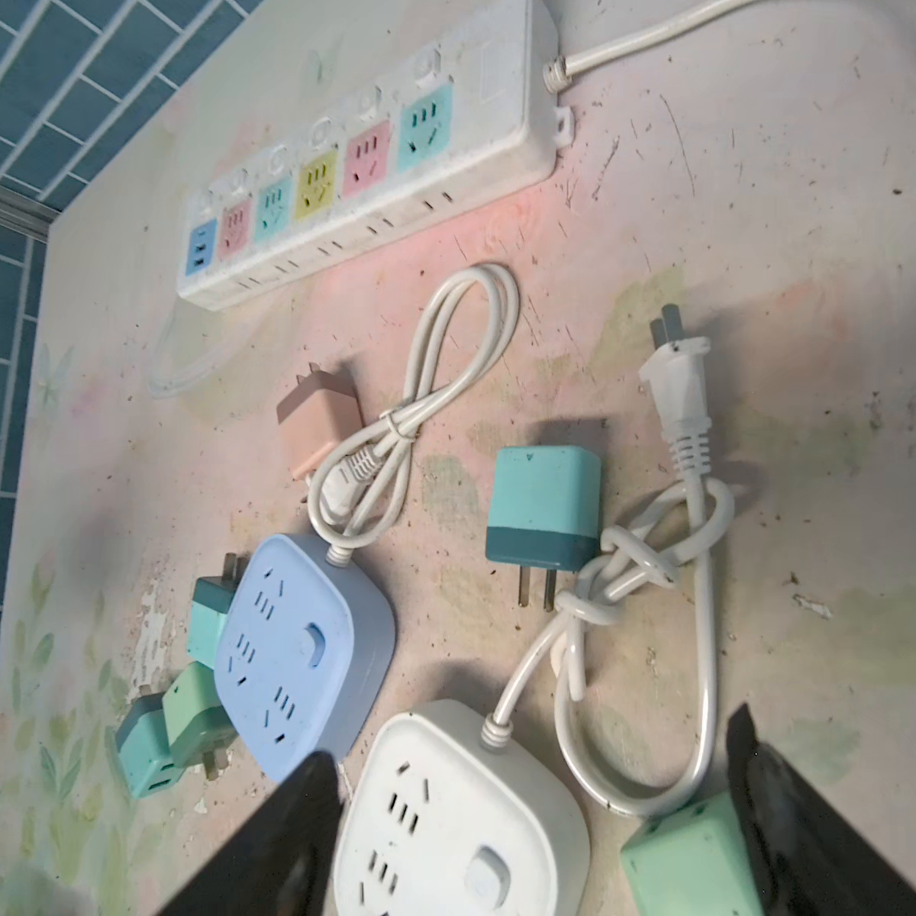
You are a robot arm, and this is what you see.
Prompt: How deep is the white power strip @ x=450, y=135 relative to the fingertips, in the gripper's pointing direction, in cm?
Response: 23 cm

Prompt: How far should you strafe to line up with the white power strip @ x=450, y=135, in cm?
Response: 4 cm left

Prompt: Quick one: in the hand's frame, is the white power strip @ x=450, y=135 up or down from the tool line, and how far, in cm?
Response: 11 cm up

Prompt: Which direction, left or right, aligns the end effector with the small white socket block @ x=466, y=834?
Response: left

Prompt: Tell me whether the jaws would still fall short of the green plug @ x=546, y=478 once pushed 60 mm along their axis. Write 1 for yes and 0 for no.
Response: 1

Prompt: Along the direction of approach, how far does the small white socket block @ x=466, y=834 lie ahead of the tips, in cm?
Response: 6 cm

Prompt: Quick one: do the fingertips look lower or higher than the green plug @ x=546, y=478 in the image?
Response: lower

